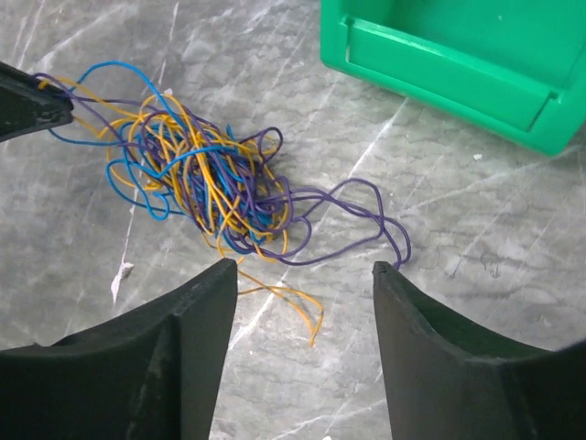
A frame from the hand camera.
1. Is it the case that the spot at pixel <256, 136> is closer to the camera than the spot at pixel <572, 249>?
no
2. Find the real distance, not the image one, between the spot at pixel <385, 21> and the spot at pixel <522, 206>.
About 4.9 inches, straight-line.
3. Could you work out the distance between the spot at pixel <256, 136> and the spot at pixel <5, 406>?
They're about 8.4 inches apart.
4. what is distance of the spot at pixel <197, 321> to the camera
Approximately 4.0 inches.
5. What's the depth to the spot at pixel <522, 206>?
7.5 inches or so.
